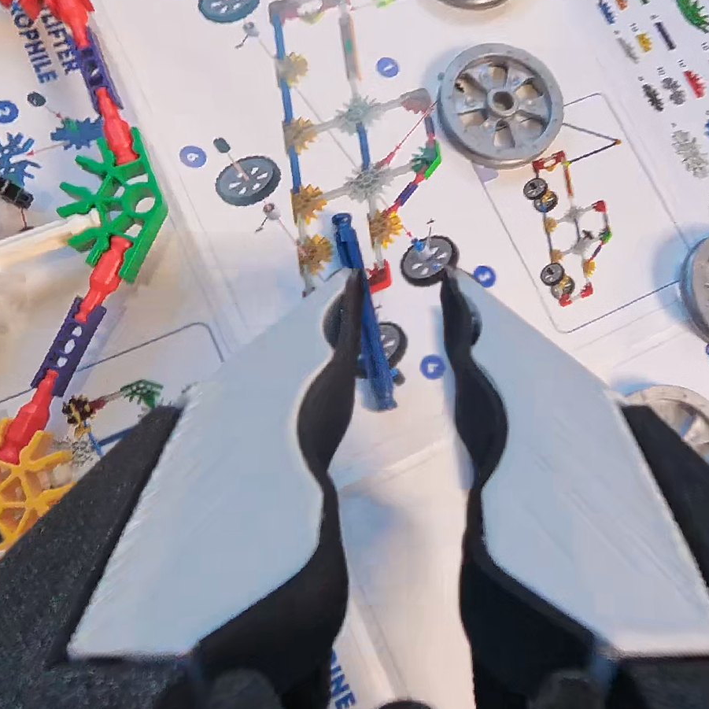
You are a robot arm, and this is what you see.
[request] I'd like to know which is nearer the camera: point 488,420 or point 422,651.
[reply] Looks like point 488,420.
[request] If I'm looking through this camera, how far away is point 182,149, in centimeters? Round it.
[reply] Around 18 cm.
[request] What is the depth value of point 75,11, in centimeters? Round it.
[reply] 16 cm.
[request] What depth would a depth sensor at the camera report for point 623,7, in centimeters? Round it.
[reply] 20 cm.
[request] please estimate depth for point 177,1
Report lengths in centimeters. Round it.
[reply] That's 19 cm.
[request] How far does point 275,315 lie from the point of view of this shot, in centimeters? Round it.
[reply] Close to 17 cm.
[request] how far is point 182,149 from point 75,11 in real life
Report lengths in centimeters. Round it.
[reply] My estimate is 4 cm.
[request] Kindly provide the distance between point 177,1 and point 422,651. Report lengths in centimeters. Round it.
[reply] About 19 cm apart.
